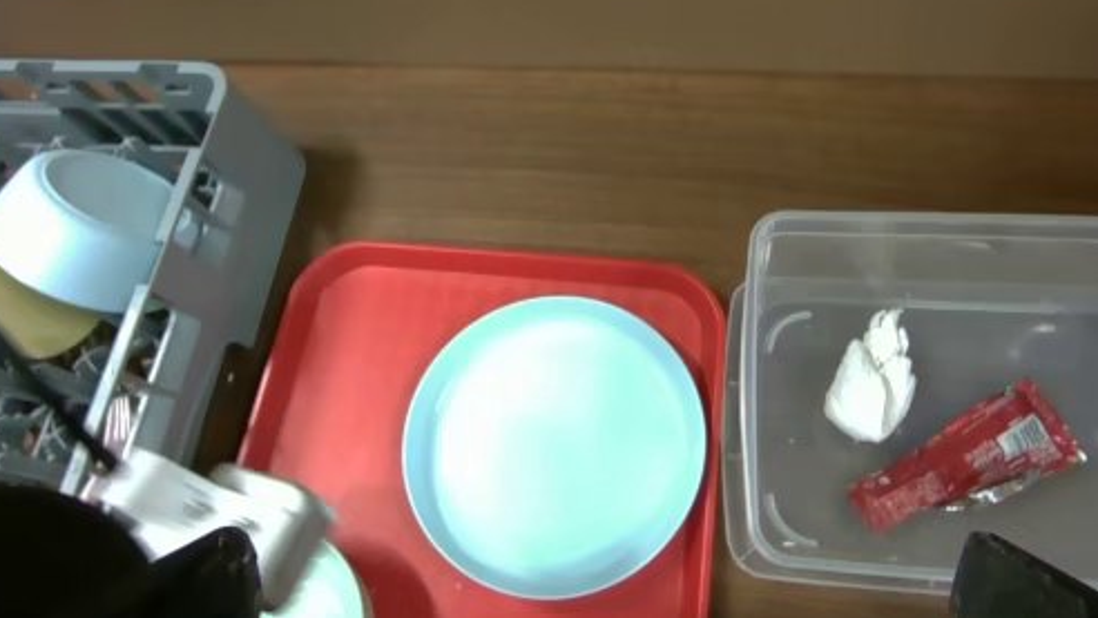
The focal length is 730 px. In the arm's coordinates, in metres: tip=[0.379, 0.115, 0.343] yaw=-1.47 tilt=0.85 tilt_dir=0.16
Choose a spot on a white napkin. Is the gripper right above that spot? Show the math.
White napkin: pixel (873, 378)
Where the gripper would land: (646, 608)
Offset right in the picture ≈ 0.133 m
Offset up in the picture ≈ 0.122 m
Picture right, in the arm's axes = (cos(yaw), sin(yaw)) = (cos(-1.47), sin(-1.47)) = (0.101, -0.995)
Picture up, in the arm's axes = (-sin(yaw), cos(yaw)) = (0.995, 0.101)
Move = offset right · picture right + offset up · picture up = 0.133 · (0.101, -0.995) + 0.122 · (0.995, 0.101) = (0.135, -0.120) m
Goal = tip + move = (0.379, 0.115) + (0.135, -0.120) = (0.514, -0.005) m
Distance to move = √(0.135² + (-0.120)²) = 0.181 m
Lined up (within 0.02 m)? 0.181 ≥ 0.02, so no
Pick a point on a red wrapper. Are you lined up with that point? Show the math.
Red wrapper: pixel (967, 460)
Where the gripper would land: (646, 608)
Offset right in the picture ≈ 0.185 m
Offset up in the picture ≈ 0.078 m
Picture right, in the arm's axes = (cos(yaw), sin(yaw)) = (cos(-1.47), sin(-1.47)) = (0.101, -0.995)
Picture up, in the arm's axes = (-sin(yaw), cos(yaw)) = (0.995, 0.101)
Move = offset right · picture right + offset up · picture up = 0.185 · (0.101, -0.995) + 0.078 · (0.995, 0.101) = (0.096, -0.176) m
Goal = tip + move = (0.379, 0.115) + (0.096, -0.176) = (0.475, -0.061) m
Distance to move = √(0.096² + (-0.176)²) = 0.200 m
Lined up (within 0.02 m)? 0.200 ≥ 0.02, so no
